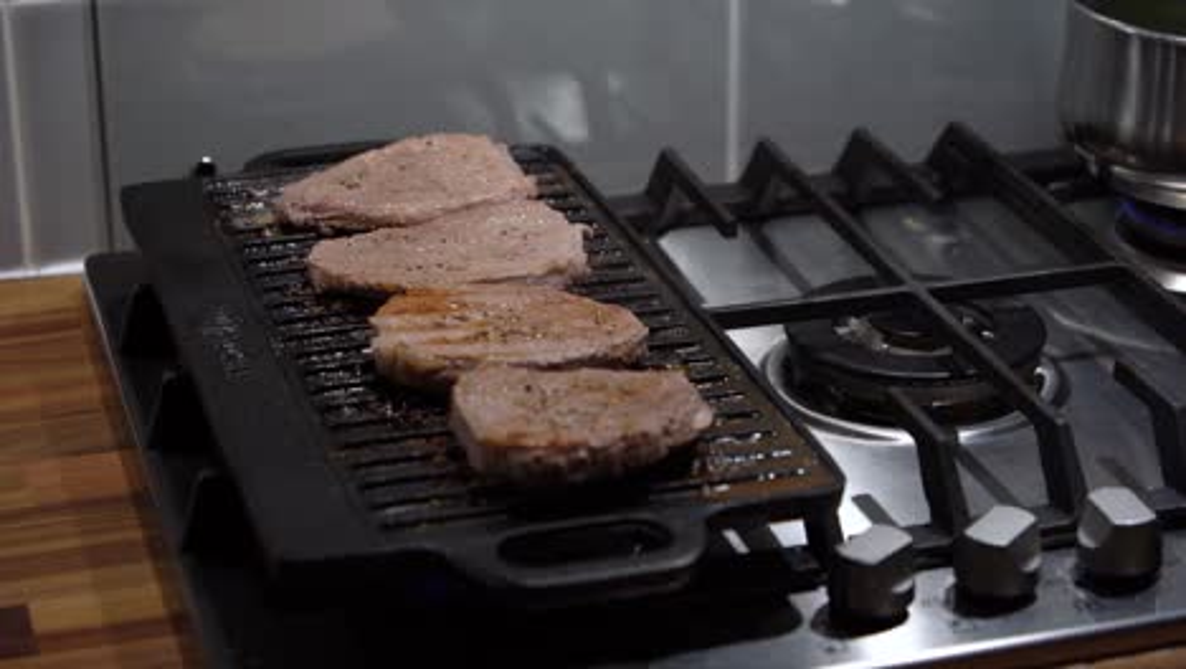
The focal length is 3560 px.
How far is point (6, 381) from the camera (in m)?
1.668
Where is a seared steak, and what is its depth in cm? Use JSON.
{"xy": [457, 252], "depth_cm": 159.5}
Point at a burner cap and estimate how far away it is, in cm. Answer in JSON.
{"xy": [908, 358], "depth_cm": 160.3}
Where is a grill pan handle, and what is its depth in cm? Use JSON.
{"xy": [589, 558], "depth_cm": 140.3}
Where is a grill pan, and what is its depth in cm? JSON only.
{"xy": [401, 449], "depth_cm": 143.4}
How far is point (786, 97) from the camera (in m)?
1.881
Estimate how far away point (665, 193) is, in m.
1.785
